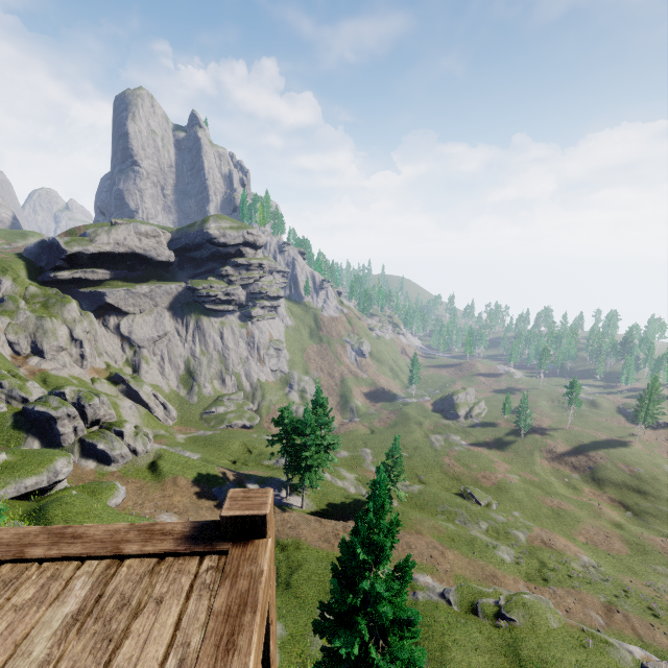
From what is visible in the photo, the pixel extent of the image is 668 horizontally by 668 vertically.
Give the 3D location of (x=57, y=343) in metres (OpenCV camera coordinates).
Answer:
(-46.06, 1.65, 55.72)

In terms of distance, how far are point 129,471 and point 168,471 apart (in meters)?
4.06

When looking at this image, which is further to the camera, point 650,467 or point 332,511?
point 650,467

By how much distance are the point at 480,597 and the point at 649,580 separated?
2732 centimetres

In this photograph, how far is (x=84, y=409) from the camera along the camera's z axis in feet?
125

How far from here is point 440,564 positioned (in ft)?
113

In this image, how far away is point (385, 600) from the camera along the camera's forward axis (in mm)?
12266

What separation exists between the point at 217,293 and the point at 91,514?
61.1 meters

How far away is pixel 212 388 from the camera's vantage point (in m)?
74.1

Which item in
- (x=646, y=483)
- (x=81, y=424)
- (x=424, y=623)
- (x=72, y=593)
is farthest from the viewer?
(x=646, y=483)

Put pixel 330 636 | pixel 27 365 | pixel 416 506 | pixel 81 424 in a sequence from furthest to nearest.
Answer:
pixel 27 365, pixel 416 506, pixel 81 424, pixel 330 636

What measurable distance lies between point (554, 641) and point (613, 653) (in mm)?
3918

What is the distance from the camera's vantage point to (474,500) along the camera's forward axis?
4962 cm

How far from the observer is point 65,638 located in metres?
1.69

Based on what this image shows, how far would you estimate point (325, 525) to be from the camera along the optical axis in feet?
123

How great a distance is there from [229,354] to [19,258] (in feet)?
147

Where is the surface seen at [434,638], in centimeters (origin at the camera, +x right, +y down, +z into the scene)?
(673, 2033, 2231)

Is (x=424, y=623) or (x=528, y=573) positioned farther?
(x=528, y=573)

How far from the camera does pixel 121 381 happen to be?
197 feet

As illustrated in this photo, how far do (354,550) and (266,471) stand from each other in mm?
41415

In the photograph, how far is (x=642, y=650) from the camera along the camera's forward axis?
77.8ft

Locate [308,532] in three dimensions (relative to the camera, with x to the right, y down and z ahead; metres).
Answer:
(-2.74, 21.34, 35.84)

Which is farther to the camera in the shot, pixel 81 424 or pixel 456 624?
pixel 81 424
